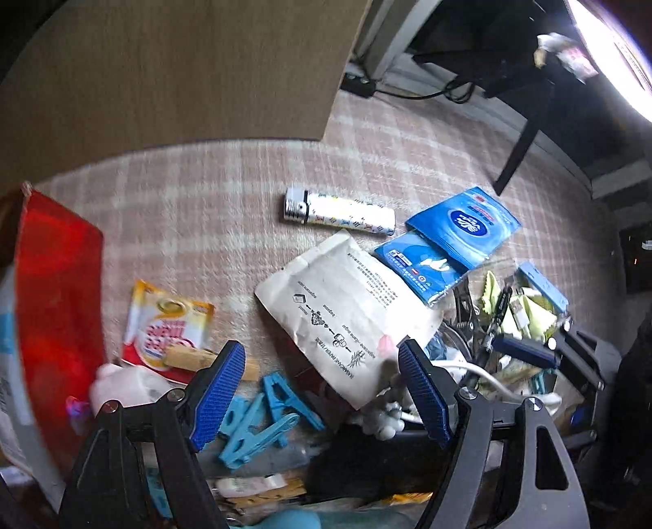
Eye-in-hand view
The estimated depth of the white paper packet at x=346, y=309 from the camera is 14.0 cm.
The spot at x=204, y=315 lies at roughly 14.4 cm from the camera.
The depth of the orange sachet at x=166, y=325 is 13.4 cm.
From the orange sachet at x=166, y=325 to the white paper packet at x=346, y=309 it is 11.4 cm.
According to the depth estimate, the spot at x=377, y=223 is 17.6 cm from the camera.
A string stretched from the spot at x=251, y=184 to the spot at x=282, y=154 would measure 3.6 cm.
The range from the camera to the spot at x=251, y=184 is 16.7 cm.
